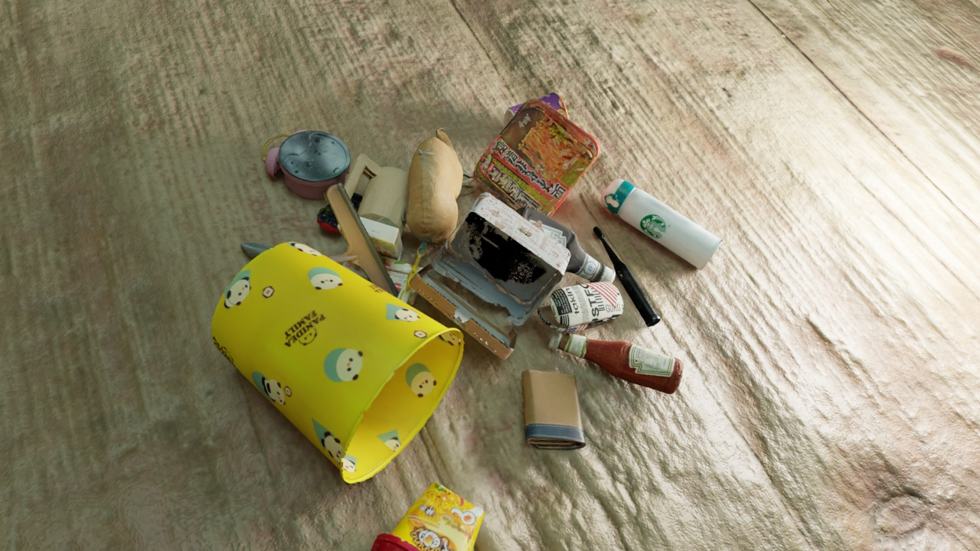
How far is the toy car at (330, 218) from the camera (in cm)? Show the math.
Opposite edges: (356, 193), (325, 231)
Actual span ≈ 8.1 cm
Span in pixels = sqrt((356 - 325)^2 + (231 - 193)^2) = 49 px
Focal length ≈ 700 px
Depth = focal length * actual span / span in pixels = 700 * 8.1 / 49 = 115.7 cm
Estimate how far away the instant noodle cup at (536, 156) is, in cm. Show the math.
Opposite edges: (567, 116), (503, 201)
Actual span ≈ 18.9 cm
Span in pixels = sqrt((567 - 503)^2 + (201 - 116)^2) = 106 px
Depth = focal length * actual span / span in pixels = 700 * 18.9 / 106 = 124.8 cm
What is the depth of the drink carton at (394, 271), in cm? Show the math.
Opposite edges: (341, 262), (411, 304)
Actual span ≈ 12.8 cm
Span in pixels = sqrt((411 - 341)^2 + (304 - 262)^2) = 82 px
Depth = focal length * actual span / span in pixels = 700 * 12.8 / 82 = 109.3 cm
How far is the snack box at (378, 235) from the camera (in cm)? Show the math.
Opposite edges: (359, 219), (401, 231)
Actual span ≈ 6.6 cm
Span in pixels = sqrt((401 - 359)^2 + (231 - 219)^2) = 44 px
Depth = focal length * actual span / span in pixels = 700 * 6.6 / 44 = 105.0 cm
